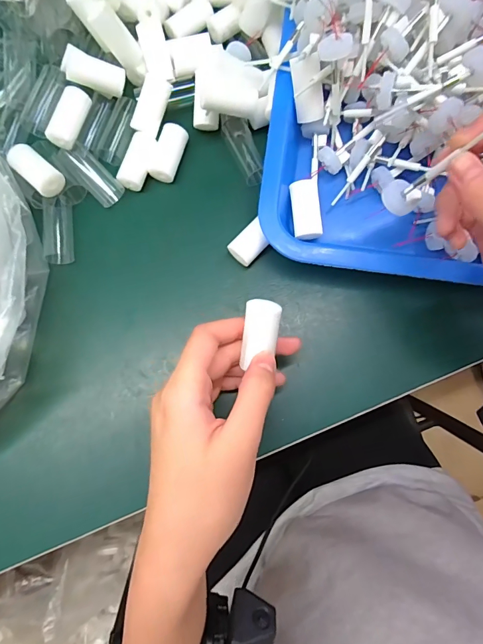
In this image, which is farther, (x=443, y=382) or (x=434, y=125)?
(x=443, y=382)

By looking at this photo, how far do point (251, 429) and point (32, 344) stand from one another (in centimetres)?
18.5

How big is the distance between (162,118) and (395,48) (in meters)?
0.168

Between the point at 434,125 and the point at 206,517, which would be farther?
the point at 434,125

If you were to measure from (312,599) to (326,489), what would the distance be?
0.169 meters

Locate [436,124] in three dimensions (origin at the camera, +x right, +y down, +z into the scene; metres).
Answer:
(0.119, -0.120, 0.229)

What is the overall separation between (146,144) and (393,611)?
0.379 metres

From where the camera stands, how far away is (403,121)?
0.798ft

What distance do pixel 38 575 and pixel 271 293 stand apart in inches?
27.87

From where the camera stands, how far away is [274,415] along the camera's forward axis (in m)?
0.266

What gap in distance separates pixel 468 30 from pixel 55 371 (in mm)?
360

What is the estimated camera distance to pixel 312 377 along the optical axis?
0.272 metres

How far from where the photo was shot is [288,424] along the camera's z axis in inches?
10.39

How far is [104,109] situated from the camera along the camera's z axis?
0.305m

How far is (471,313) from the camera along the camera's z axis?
268 mm

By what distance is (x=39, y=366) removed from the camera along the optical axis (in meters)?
0.276

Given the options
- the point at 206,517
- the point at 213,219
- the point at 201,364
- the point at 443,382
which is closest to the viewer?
the point at 206,517

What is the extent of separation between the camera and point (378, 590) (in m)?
0.278

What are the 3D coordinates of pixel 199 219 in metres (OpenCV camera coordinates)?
(-0.034, -0.082, 0.300)

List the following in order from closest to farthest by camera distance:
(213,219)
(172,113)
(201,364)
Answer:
(201,364)
(213,219)
(172,113)

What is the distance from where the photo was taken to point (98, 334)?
0.277 m

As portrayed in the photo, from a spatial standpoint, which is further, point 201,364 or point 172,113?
point 172,113

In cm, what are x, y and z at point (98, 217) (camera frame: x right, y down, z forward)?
(-11.3, -8.2, 29.7)
